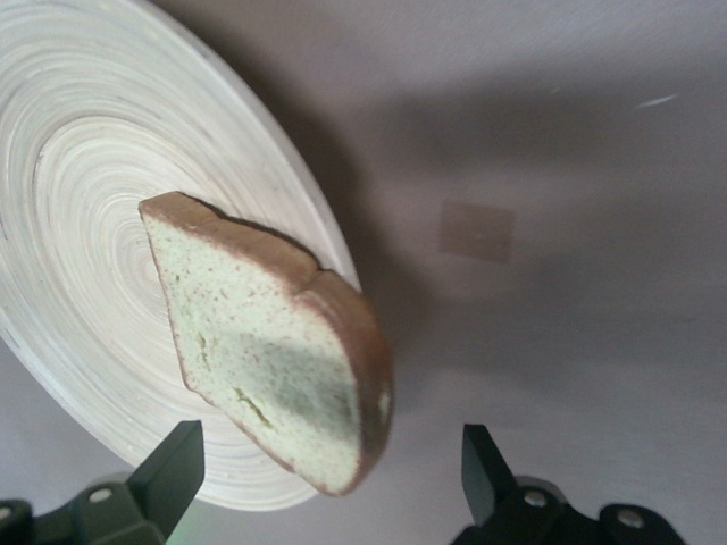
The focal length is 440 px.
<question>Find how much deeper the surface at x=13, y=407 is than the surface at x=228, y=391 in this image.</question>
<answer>24.2 centimeters</answer>
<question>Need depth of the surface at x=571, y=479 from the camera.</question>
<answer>21.2 centimeters</answer>
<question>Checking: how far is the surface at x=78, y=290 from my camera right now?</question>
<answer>28.7 centimeters</answer>
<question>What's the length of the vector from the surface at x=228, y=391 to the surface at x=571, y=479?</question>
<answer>17.1 centimeters</answer>
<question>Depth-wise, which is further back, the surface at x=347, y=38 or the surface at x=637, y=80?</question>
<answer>the surface at x=347, y=38</answer>
